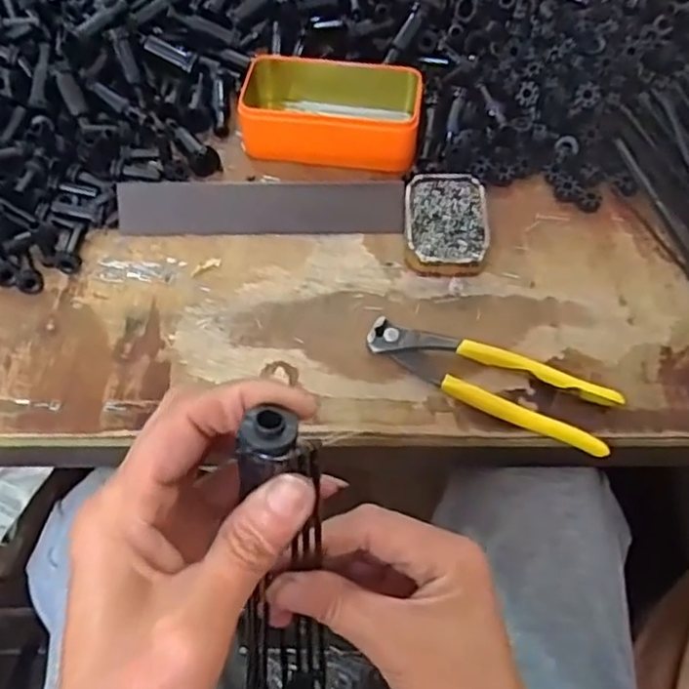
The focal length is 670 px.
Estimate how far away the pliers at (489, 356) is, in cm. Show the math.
Edges: (380, 316), (614, 405)
Physical size across the line of sight ~ 16.7 cm
Apparent size = sqrt((614 - 380)**2 + (405 - 316)**2) = 250 px
Depth = focal length * physical size / apparent size = 670 * 16.7 / 250 = 44.8 cm
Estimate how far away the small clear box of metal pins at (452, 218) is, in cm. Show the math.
Edges: (446, 174), (446, 276)
Physical size across the line of sight ~ 7.8 cm
Apparent size = 276 - 174 = 102 px
Depth = focal length * physical size / apparent size = 670 * 7.8 / 102 = 51.2 cm
